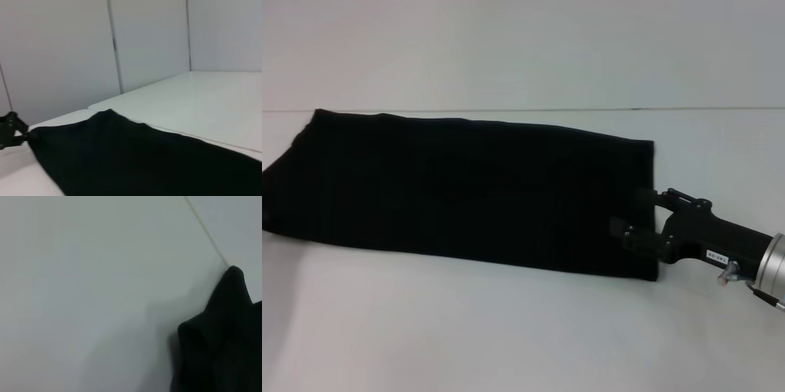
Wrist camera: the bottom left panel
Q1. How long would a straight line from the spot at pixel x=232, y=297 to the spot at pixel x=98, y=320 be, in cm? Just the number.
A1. 16.5

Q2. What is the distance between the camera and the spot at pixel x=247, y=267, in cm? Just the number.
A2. 42.5

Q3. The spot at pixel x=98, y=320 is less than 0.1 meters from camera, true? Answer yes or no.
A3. No.

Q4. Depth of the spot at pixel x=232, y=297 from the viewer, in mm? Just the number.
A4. 350

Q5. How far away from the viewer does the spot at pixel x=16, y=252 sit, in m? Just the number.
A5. 0.182

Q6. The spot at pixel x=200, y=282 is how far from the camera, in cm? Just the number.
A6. 32.5

